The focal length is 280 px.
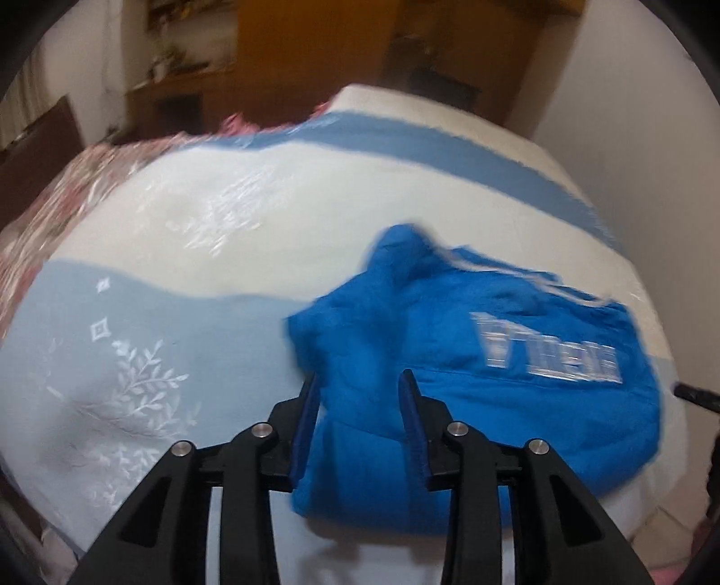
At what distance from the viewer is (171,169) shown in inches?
15.33

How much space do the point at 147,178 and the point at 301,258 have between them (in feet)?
1.29

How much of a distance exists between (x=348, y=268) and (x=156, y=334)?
0.726 feet

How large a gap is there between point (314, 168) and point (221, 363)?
342 mm

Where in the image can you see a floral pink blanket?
(54,211)

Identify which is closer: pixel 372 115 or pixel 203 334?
pixel 203 334

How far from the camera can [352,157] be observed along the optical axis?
45.3cm

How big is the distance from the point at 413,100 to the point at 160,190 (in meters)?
0.98

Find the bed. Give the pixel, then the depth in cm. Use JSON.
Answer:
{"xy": [202, 216], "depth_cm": 32.5}

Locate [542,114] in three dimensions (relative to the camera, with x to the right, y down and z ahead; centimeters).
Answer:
(148.1, -154.9, 144.8)

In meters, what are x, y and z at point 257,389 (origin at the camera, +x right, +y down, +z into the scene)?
(-0.086, 0.070, 0.218)

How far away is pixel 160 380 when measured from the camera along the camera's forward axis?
8.07 inches

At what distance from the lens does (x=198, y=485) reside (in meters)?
0.06

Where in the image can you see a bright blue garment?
[473, 368]

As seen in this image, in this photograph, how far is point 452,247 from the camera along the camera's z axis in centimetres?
35.4

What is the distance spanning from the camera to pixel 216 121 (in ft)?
5.73

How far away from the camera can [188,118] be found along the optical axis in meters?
1.68

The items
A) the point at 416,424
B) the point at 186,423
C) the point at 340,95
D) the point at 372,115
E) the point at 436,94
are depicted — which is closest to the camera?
the point at 416,424

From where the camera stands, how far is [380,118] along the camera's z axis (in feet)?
2.06

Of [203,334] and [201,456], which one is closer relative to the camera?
[201,456]
